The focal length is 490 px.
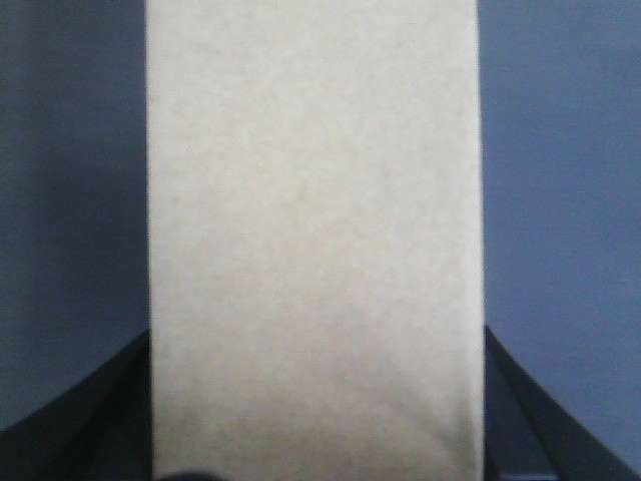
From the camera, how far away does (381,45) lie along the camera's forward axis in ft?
0.279

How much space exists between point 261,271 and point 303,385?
0.020m

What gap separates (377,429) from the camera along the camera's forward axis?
8.0 centimetres

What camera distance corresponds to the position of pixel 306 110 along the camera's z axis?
84mm

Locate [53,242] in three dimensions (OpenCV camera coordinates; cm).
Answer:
(-12.9, 1.1, 24.7)

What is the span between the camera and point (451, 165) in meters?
0.084

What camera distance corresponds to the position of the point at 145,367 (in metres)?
0.100

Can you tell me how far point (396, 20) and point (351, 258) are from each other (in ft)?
0.137

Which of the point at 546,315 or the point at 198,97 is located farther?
the point at 546,315

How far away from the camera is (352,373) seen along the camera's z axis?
0.266 feet

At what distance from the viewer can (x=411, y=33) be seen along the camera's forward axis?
0.085 meters

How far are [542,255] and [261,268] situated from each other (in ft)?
0.883

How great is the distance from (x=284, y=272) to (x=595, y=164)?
0.988 feet

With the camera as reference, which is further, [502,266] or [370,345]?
[502,266]

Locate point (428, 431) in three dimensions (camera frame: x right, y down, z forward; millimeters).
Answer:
(19, 34, 81)

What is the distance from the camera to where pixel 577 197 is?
0.312m

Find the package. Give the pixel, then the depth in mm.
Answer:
(310, 201), 83 mm

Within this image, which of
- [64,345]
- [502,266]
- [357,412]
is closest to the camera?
[357,412]
